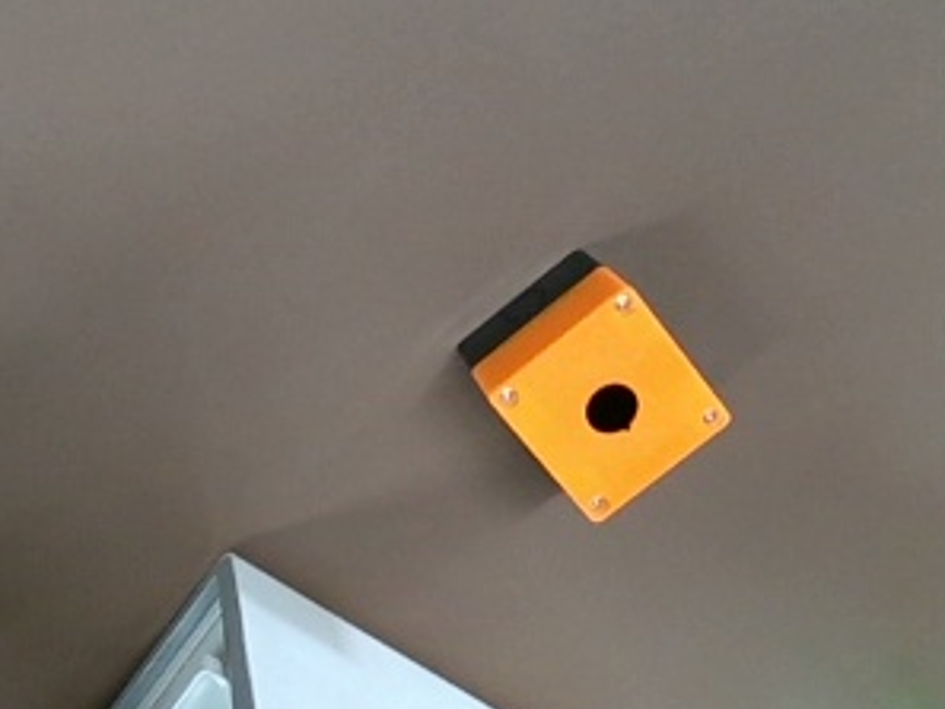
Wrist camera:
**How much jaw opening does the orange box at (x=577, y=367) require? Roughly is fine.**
Roughly 7 centimetres.

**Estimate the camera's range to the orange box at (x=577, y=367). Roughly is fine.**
Roughly 49 centimetres.

